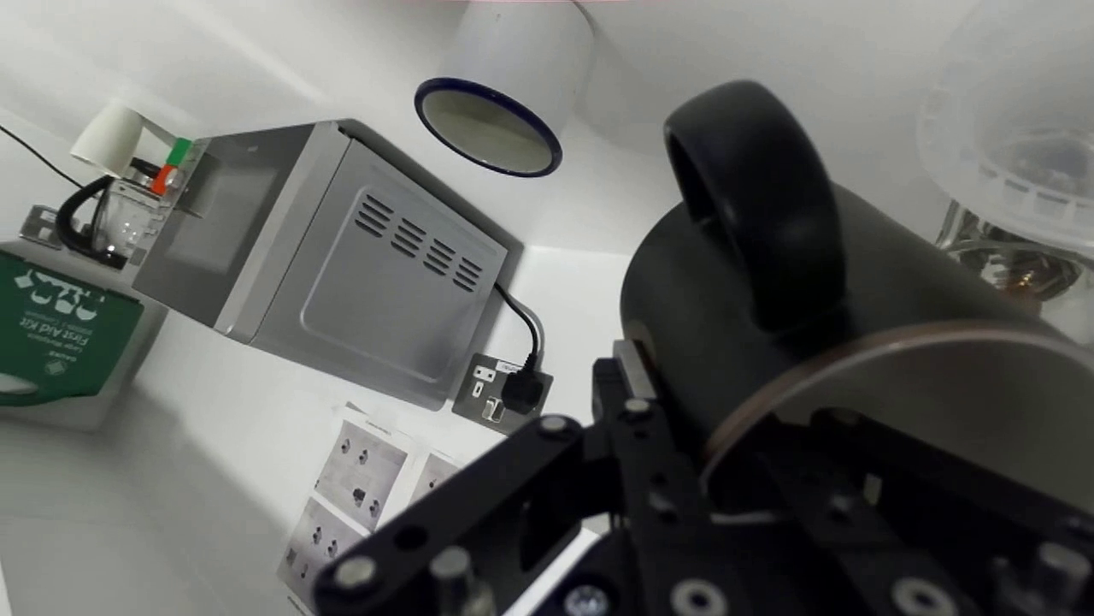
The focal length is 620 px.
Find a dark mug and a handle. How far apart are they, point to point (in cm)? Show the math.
Dark mug: at (799, 310), depth: about 12.2 cm
Handle: at (742, 155), depth: about 11.8 cm
Difference across the image: about 3.2 cm
Depth difference = 12.2 - 11.8 = 0.4 cm
Total distance = sqrt(difference across the image^2 + depth difference^2) = sqrt(3.2^2 + 0.4^2) = 3.2 cm
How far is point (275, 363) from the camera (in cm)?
96.0
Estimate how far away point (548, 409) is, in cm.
64.7
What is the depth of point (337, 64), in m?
0.506
